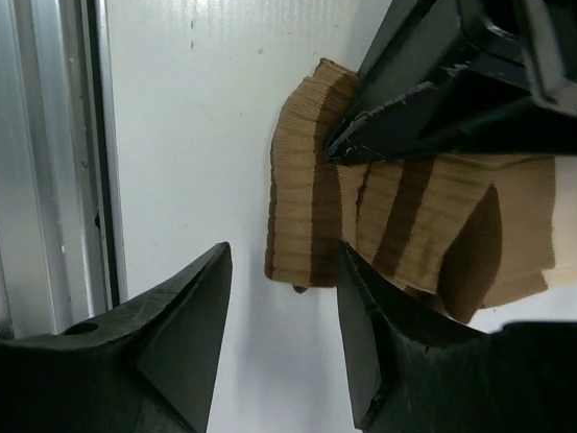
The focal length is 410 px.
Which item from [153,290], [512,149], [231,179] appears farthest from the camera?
[231,179]

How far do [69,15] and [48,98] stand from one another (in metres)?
0.034

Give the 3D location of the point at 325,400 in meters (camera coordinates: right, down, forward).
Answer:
(0.019, 0.095, 0.215)

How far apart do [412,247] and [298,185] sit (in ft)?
0.183

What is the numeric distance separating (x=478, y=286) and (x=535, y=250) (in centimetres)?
3.8

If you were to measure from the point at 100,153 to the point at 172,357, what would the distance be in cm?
12.2

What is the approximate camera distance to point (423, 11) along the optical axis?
0.104 m

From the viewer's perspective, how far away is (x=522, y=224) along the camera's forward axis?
0.570 ft

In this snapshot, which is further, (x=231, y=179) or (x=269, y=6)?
(x=231, y=179)

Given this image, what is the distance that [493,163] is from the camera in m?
0.162

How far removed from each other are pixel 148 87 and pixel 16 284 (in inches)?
4.46

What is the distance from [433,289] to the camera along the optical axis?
0.169 metres

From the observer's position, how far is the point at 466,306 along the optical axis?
168mm

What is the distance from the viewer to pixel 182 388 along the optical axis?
9.1 centimetres

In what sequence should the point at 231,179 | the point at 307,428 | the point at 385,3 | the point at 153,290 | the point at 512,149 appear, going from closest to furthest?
the point at 153,290
the point at 512,149
the point at 385,3
the point at 231,179
the point at 307,428

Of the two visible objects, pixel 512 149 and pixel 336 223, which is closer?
pixel 512 149

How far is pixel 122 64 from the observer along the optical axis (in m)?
0.164

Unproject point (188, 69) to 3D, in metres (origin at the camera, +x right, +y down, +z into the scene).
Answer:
(-0.041, -0.060, 0.164)

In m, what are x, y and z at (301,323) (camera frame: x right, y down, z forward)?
(0.006, 0.052, 0.201)

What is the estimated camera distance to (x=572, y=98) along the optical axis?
0.216 ft

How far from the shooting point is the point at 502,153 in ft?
0.424

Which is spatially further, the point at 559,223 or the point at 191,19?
the point at 559,223

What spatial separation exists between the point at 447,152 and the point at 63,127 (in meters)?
0.153
